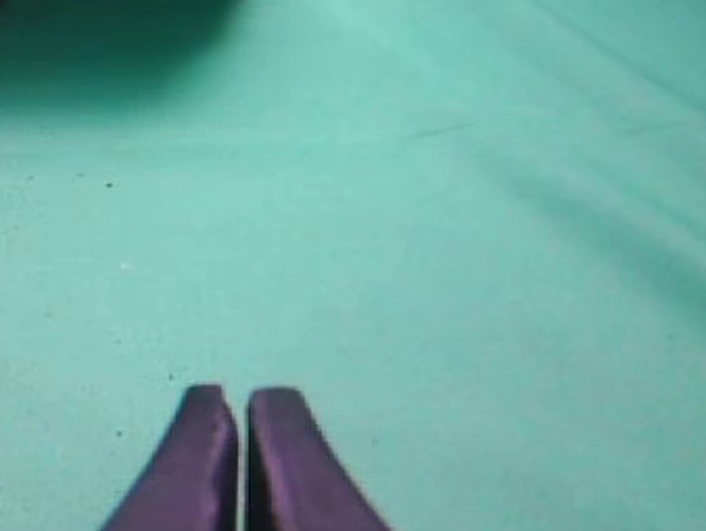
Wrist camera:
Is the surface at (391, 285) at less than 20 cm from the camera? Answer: no
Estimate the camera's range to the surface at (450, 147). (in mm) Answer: 384 mm
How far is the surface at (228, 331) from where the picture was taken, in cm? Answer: 31.0 cm
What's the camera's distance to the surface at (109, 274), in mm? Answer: 327 mm
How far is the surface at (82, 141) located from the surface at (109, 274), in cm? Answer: 7.7 cm
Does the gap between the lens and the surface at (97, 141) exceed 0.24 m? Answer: yes
